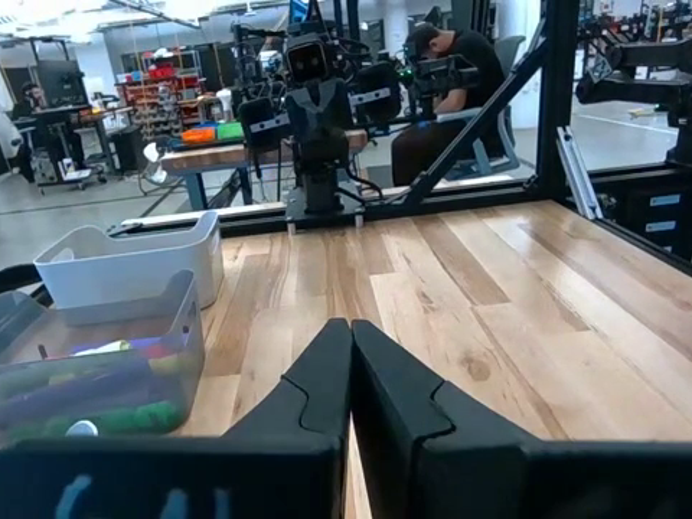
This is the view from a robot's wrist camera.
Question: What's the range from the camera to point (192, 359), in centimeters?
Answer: roughly 37.5 centimeters

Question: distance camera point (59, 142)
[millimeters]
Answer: roughly 3985 millimeters

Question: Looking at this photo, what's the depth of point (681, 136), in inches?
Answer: roughly 31.0 inches

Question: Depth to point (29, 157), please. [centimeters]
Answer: roughly 396.6 centimeters

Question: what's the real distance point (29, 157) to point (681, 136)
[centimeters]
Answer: roughly 468.9 centimeters

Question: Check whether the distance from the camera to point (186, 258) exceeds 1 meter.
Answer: nope

